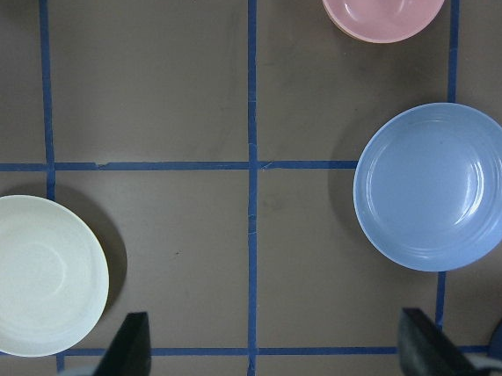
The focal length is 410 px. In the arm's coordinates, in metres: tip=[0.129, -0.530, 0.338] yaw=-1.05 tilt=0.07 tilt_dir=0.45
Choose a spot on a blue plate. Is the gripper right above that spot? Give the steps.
Blue plate: at (437, 191)
Where the gripper would land: (250, 206)
Error right in the picture ≈ 0.227 m
Error up in the picture ≈ 0.013 m
Picture right, in the arm's axes = (cos(yaw), sin(yaw)) = (cos(-1.05), sin(-1.05)) = (0.498, -0.867)
Picture up, in the arm's axes = (-sin(yaw), cos(yaw)) = (0.867, 0.498)
Move = error right × picture right + error up × picture up = 0.227 × (0.498, -0.867) + 0.013 × (0.867, 0.498) = (0.124, -0.190) m
Goal = tip + move = (0.129, -0.530) + (0.124, -0.190) = (0.253, -0.720) m
Distance to move = √(0.124² + (-0.190)²) = 0.227 m
Lined up (within 0.02 m)? 0.227 ≥ 0.02, so no
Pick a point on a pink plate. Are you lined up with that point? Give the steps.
Pink plate: at (378, 1)
Where the gripper would land: (250, 206)
Error right in the picture ≈ 0.153 m
Error up in the picture ≈ 0.237 m
Picture right, in the arm's axes = (cos(yaw), sin(yaw)) = (cos(-1.05), sin(-1.05)) = (0.498, -0.867)
Picture up, in the arm's axes = (-sin(yaw), cos(yaw)) = (0.867, 0.498)
Move = error right × picture right + error up × picture up = 0.153 × (0.498, -0.867) + 0.237 × (0.867, 0.498) = (0.282, -0.015) m
Goal = tip + move = (0.129, -0.530) + (0.282, -0.015) = (0.411, -0.545) m
Distance to move = √(0.282² + (-0.015)²) = 0.282 m
Lined up (within 0.02 m)? 0.282 ≥ 0.02, so no
